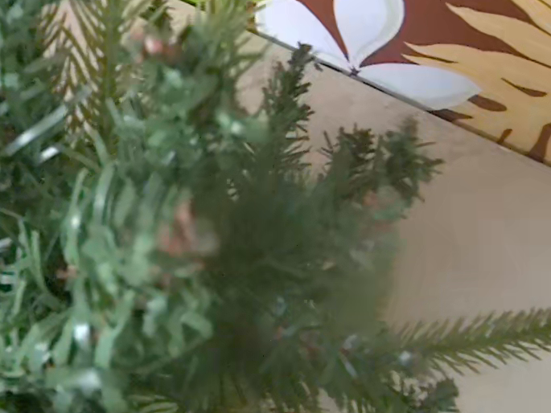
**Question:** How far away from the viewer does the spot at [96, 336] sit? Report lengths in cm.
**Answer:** It's roughly 6.6 cm from the lens.

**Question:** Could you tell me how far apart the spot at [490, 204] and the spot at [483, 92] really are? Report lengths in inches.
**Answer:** I'd say 3.6 in.

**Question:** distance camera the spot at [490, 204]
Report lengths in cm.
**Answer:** About 48.4 cm.

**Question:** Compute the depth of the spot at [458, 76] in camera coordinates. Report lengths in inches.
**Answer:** 19.9 in or so.

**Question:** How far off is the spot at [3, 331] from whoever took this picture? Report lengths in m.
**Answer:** 0.086 m.

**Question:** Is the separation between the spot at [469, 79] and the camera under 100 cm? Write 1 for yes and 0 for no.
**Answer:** 1

